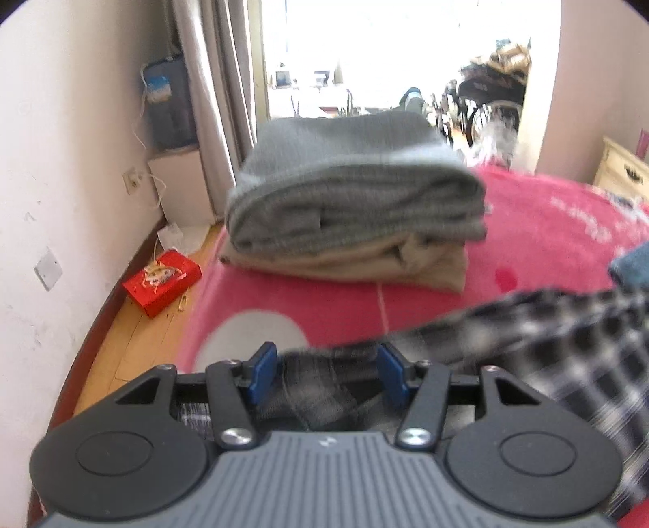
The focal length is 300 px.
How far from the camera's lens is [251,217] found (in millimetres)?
233

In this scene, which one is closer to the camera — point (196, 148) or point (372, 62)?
point (196, 148)

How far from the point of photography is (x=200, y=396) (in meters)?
0.085

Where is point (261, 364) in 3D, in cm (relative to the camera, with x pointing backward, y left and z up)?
(-10.1, 2.3, -3.2)

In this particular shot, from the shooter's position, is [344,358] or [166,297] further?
[166,297]

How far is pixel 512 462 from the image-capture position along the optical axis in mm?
44

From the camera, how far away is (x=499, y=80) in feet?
4.419

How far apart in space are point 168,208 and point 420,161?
1220 mm

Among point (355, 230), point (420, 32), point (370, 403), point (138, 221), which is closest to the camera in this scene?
point (370, 403)

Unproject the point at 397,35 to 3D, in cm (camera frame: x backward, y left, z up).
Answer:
(-209.4, -66.9, 219.6)

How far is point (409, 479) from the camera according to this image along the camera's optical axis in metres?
0.046

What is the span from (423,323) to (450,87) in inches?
78.79

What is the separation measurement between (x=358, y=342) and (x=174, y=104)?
113.6cm

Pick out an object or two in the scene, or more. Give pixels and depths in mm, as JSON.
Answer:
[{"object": "pink bedspread", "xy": [527, 228], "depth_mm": 339}, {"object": "folded grey garment", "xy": [353, 191], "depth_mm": 226}, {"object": "curtain", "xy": [211, 81], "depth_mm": 899}, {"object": "black-and-white checked garment", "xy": [568, 345], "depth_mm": 197}, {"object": "red box", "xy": [162, 282], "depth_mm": 898}]

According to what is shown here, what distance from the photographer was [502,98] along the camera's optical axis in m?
1.416

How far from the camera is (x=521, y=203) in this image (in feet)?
1.271

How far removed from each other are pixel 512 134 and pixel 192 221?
6.014ft

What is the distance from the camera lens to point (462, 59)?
1.505 meters
